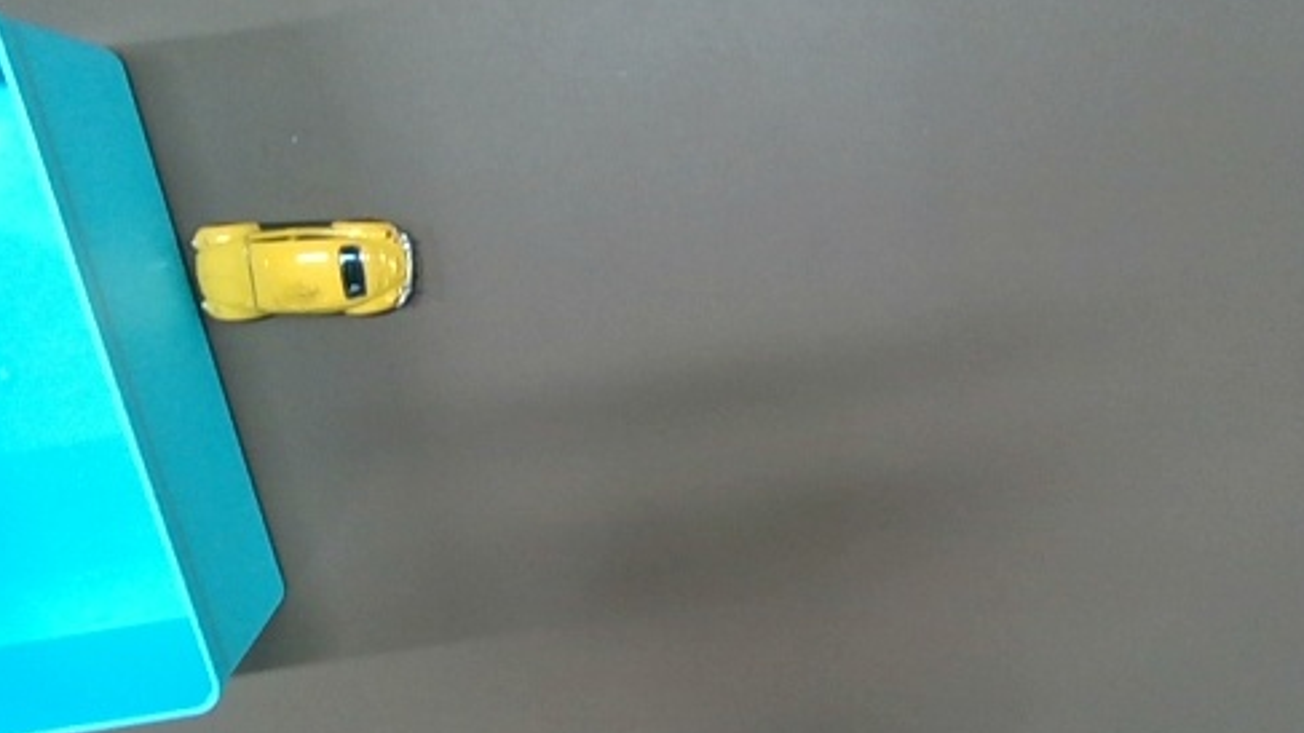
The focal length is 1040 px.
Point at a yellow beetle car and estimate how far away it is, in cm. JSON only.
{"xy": [293, 268], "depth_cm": 49.9}
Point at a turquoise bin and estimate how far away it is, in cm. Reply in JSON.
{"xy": [65, 565], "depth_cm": 57.4}
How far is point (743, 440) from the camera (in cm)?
55.3
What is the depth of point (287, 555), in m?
0.573
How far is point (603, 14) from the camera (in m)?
0.495
